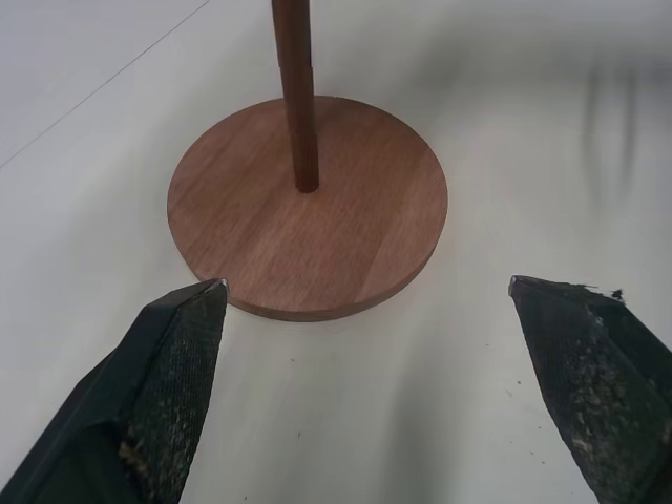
### Determine whether the surface at (492, 250) or the surface at (297, 284) is closer to the camera. Format: JSON
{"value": "surface at (297, 284)"}

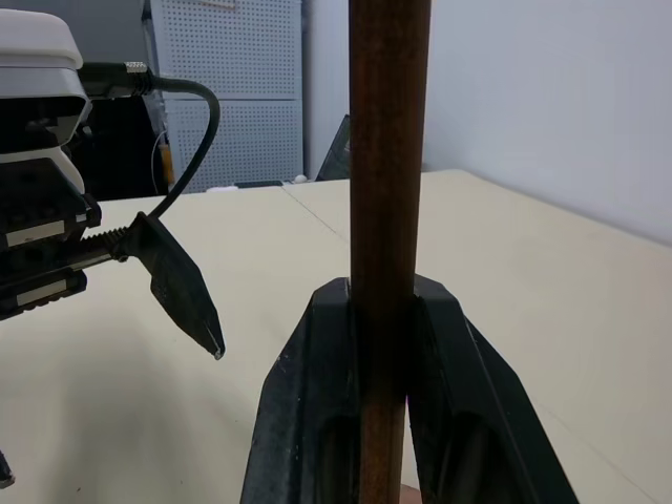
### Determine whether the surface at (342, 285) or the surface at (403, 69) is closer to the camera. Format: JSON
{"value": "surface at (403, 69)"}

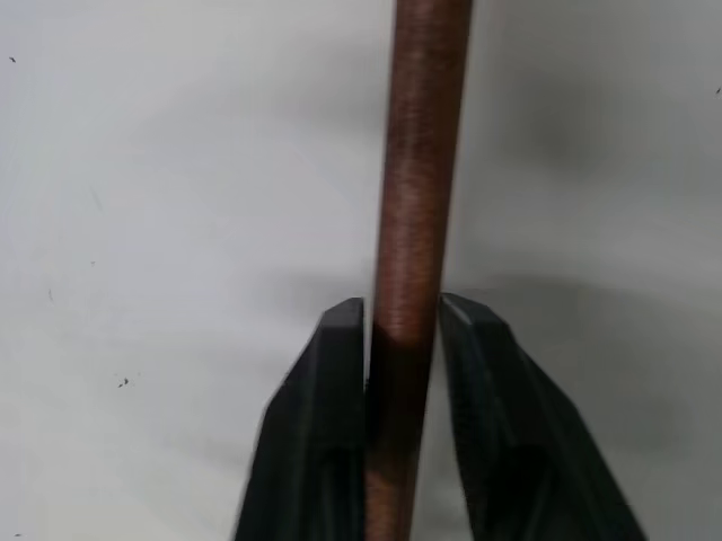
### Determine whether the surface at (97, 330) or the surface at (408, 441) is closer to the camera. Format: JSON
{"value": "surface at (408, 441)"}

